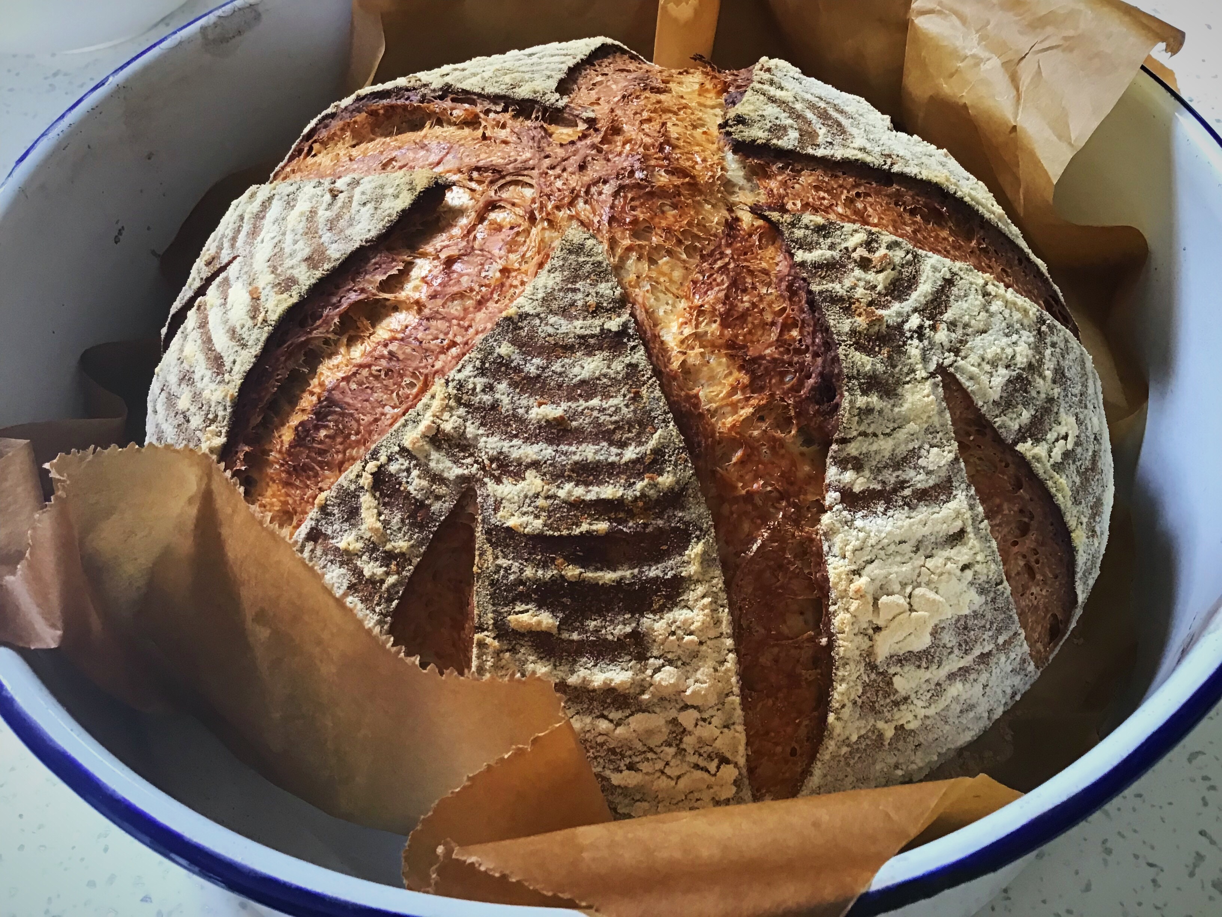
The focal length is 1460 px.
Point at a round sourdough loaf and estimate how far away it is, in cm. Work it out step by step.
Pixel: (661, 413)
Opposite edges: (214, 237), (1087, 582)
Size in pixels = √((1087 − 214)² + (582 − 237)²) = 939 px
True size ≈ 22.0 cm
Distance = focal length × true size ÷ size in pixels = 1460 × 22.0 ÷ 939 = 34.2 cm
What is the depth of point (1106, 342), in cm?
45.3
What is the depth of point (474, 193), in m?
0.362
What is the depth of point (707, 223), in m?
0.358
